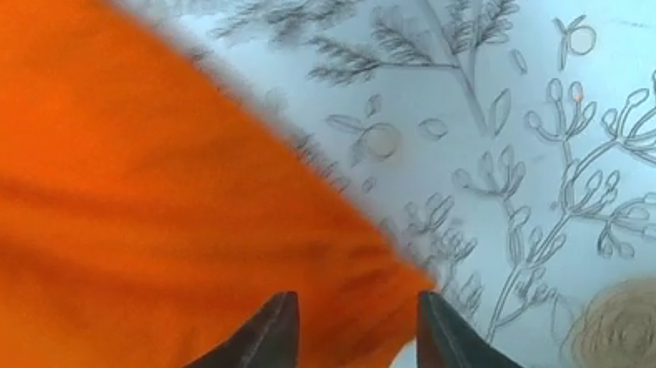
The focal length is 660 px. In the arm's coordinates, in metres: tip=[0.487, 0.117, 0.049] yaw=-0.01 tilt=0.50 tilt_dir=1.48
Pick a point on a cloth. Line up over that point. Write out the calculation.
Cloth: pixel (64, 215)
Going straight down, the gripper lands at: (352, 255)
Gap right in the image ≈ -0.074 m
Gap up in the image ≈ 0.012 m
Image right, in the arm's axes = (cos(yaw), sin(yaw)) = (cos(-0.01), sin(-0.01)) = (1.000, -0.010)
Image up, in the arm's axes = (-sin(yaw), cos(yaw)) = (0.010, 1.000)
Move = gap right · image right + gap up · image up = -0.074 · (1.000, -0.010) + 0.012 · (0.010, 1.000) = (-0.074, 0.013) m
Target = tip + move = (0.487, 0.117) + (-0.074, 0.013) = (0.413, 0.130) m
Distance to move = √((-0.074)² + 0.013²) = 0.075 m
Lined up to begin with (within 0.02 m)? 0.075 ≥ 0.02, so no
